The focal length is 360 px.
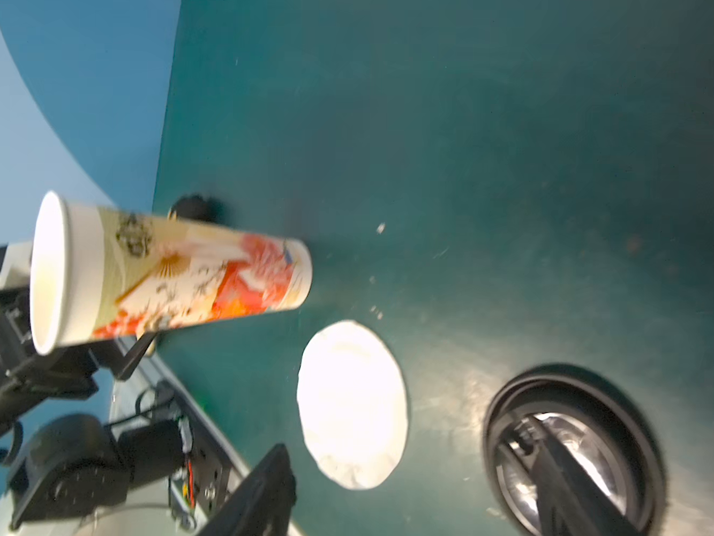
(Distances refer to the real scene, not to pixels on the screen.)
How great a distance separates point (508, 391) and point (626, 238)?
0.325ft

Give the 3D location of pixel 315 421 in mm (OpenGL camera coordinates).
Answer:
(-33, -124, -320)

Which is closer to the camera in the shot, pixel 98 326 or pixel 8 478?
pixel 98 326

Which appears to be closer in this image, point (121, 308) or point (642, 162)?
point (642, 162)

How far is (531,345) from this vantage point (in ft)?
0.643

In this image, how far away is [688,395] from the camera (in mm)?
145

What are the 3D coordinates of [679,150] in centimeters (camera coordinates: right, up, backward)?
(15.3, 5.2, -15.2)

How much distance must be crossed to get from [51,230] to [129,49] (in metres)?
0.467

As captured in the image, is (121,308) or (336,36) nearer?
(121,308)

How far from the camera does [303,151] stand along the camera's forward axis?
0.355m

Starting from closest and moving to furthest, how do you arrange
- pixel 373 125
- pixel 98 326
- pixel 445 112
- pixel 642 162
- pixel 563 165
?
pixel 642 162 < pixel 563 165 < pixel 98 326 < pixel 445 112 < pixel 373 125

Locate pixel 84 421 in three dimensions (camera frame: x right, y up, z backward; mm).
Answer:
(-280, -150, -417)

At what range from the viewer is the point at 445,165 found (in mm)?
242

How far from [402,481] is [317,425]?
0.306ft

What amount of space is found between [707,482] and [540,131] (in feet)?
0.588

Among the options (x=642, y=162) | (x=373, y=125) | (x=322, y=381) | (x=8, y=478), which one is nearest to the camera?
(x=642, y=162)

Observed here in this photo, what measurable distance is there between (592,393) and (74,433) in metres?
0.468

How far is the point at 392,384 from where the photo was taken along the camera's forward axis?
0.863ft

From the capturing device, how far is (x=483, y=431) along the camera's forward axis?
0.207m

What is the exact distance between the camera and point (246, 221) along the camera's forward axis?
0.419 metres

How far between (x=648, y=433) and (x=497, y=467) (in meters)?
0.075

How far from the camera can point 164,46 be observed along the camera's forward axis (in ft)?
1.973

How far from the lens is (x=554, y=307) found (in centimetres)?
18.8
